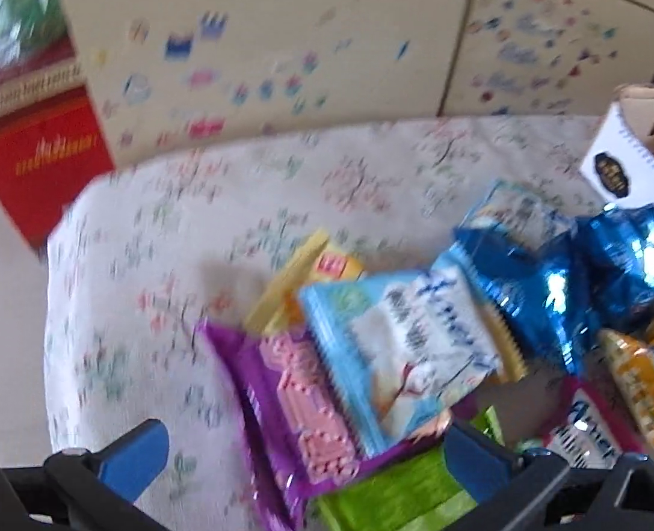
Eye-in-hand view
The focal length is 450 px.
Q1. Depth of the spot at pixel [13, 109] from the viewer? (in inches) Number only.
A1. 15.2

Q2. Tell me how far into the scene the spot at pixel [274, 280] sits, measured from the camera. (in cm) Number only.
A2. 23.1

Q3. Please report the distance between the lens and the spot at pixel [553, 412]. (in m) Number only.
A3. 0.207

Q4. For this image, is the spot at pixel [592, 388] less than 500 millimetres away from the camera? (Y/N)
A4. Y

